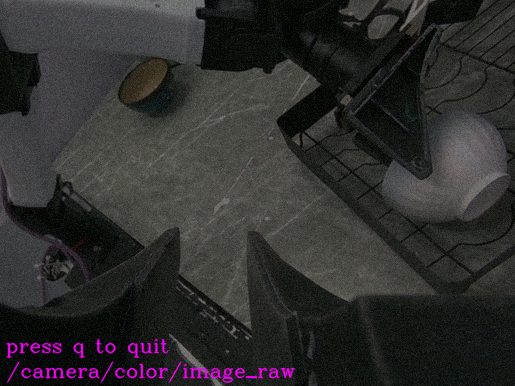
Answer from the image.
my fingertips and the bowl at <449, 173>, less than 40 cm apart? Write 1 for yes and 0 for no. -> 1
